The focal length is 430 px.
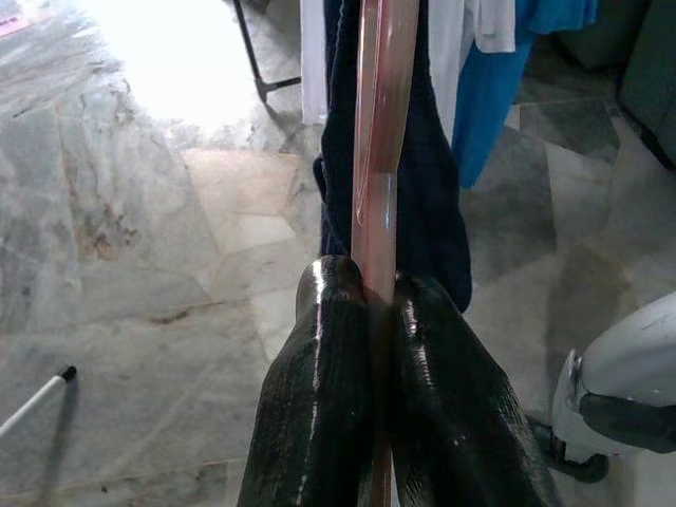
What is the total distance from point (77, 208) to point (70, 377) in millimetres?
475

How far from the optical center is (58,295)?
3.239 feet

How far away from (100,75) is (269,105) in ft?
2.16

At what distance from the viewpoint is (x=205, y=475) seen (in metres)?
0.77

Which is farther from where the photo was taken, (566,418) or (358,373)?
(566,418)

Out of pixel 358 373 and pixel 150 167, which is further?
pixel 150 167

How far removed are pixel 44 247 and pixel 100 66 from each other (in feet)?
2.61

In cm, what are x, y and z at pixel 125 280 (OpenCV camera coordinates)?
(-50.9, 6.3, 99.4)

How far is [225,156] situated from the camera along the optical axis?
3.926ft

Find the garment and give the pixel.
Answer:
[438,201]

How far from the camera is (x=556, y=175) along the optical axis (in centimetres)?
107.5

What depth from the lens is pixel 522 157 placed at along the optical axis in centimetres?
111.6

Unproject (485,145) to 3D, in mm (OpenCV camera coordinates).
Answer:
(319, -246, 981)

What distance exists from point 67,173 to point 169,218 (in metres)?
0.39

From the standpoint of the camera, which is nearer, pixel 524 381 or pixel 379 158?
pixel 379 158

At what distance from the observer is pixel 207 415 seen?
821 mm

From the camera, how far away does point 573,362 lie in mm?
483

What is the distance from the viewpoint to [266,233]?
1.03m
